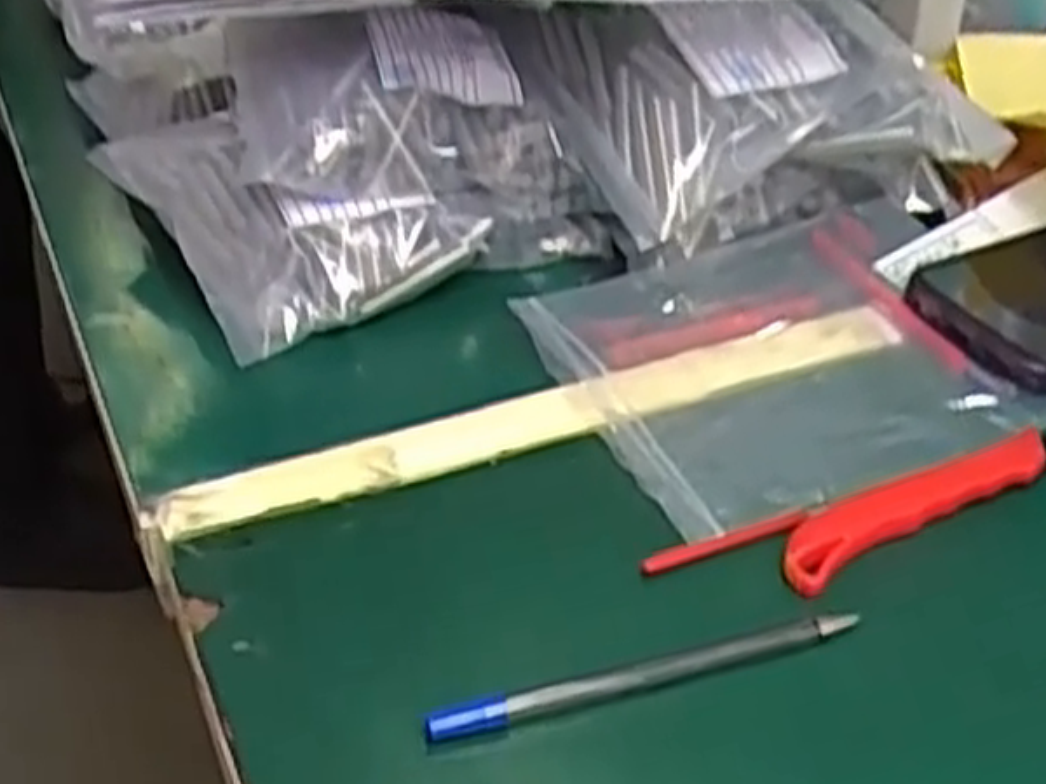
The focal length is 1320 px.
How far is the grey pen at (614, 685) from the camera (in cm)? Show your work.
Opposite edges: (424, 729), (855, 626)
Actual size across the view ≈ 13.5 cm
Size in pixels = sqrt((855 - 424)^2 + (729 - 626)^2) = 443 px
Depth = focal length * actual size / size in pixels = 1320 * 13.5 / 443 = 40.2 cm
